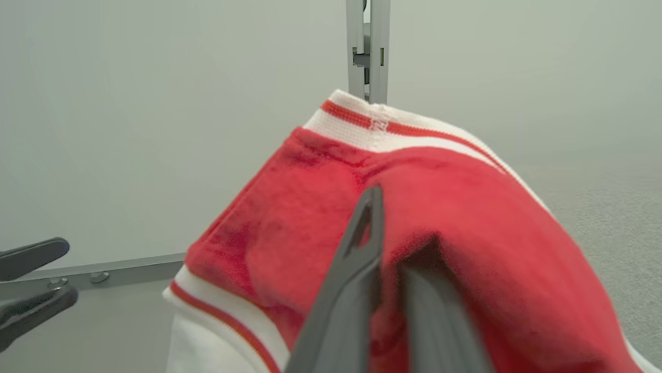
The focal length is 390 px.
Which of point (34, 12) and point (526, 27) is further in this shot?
point (526, 27)

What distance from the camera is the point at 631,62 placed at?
0.783 m

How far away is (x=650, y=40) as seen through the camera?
2.500 feet

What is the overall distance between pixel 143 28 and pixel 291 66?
251 millimetres

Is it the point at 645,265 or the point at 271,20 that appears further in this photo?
the point at 271,20

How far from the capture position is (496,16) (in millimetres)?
714

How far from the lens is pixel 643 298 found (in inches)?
11.85

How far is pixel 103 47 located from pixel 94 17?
0.157ft

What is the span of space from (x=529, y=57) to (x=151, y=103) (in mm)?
754

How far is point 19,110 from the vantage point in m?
0.703

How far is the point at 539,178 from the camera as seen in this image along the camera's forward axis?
1.627 ft

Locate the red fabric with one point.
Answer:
(471, 231)

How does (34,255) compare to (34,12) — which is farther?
(34,12)

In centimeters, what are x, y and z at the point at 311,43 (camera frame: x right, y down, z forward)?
(-3.5, -26.6, 71.1)

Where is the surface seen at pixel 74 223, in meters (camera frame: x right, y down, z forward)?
(-0.502, 0.073, 0.812)

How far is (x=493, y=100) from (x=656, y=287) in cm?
56.1

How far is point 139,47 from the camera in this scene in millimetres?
681

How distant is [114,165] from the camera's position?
0.770 meters
